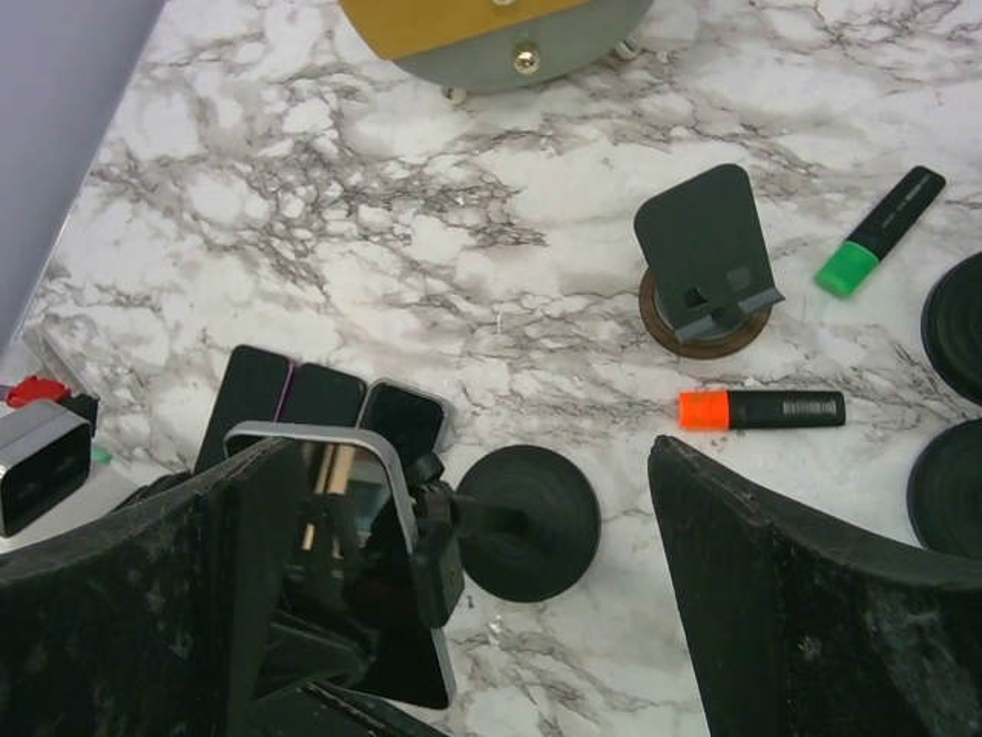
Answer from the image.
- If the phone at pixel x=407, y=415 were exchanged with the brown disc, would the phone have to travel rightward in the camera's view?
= yes
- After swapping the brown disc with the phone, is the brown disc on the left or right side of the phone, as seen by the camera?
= left
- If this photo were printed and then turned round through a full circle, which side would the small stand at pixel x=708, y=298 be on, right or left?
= right
